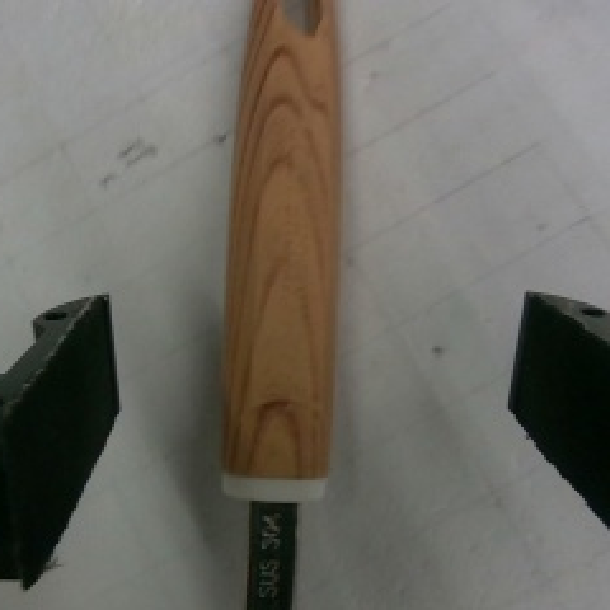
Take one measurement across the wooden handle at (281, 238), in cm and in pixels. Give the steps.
True span: about 2.1 cm
Endpoints: (228, 237), (335, 241)
Span in the image = sqrt((335 - 228)^2 + (241 - 237)^2) = 107 px
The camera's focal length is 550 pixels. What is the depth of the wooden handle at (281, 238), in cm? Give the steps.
Depth = focal length * true span / span in the image = 550 * 2.1 / 107 = 10.8 cm
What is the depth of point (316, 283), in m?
0.104
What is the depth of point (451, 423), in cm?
11.0
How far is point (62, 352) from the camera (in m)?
0.076
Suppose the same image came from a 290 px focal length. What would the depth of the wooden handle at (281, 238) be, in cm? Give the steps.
Depth = focal length * true span / span in the image = 290 * 2.1 / 107 = 5.7 cm
